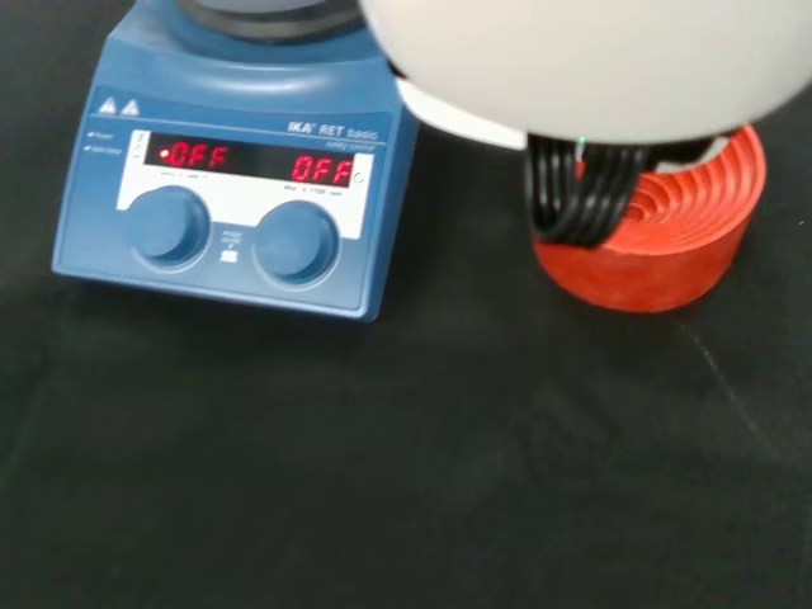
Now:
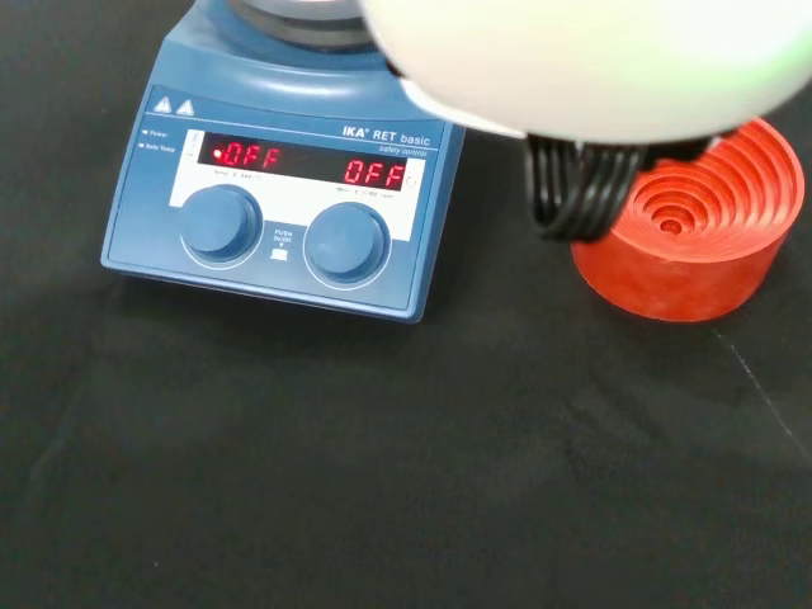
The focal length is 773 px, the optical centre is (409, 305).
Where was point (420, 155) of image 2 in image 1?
[368, 150]
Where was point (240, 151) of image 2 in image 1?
[186, 151]
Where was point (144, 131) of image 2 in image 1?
[89, 133]
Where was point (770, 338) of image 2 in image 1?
[735, 327]
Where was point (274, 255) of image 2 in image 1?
[224, 257]
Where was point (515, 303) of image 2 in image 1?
[474, 298]
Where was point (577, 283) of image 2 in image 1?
[538, 275]
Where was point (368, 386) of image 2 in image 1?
[324, 388]
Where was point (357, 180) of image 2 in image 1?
[304, 178]
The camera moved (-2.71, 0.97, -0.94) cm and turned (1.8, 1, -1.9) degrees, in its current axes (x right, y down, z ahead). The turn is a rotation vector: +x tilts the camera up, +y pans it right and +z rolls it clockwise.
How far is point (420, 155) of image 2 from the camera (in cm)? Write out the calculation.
Match in image 1: (368, 150)
Lens distortion: small
With the camera's turn undone = (368, 150) rotated by (-1.8, -1, 1.9) degrees = (359, 173)
Shift in x = 359 - 420 = -61 px
Pixels from centre = 359 - 409 = -50 px
Depth = (focal length * move right - pixels from centre * move ahead) / shift = (773 * (-2.71) - (-50) * (-0.94)) / (-61) = (-2094.83 - 47) / (-61) = -2141.83 / (-61) = 35.1 cm
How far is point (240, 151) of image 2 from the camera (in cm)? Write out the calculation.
Match in image 1: (186, 151)
Lens distortion: small
With the camera's turn undone = (186, 151) rotated by (-1.8, -1, 1.9) degrees = (178, 168)
Shift in x = 178 - 240 = -62 px
Pixels from centre = 178 - 409 = -231 px
Depth = (focal length * move right - pixels from centre * move ahead) / shift = (773 * (-2.71) - (-231) * (-0.94)) / (-62) = (-2094.83 - 217.14) / (-62) = -2311.97 / (-62) = 37.3 cm
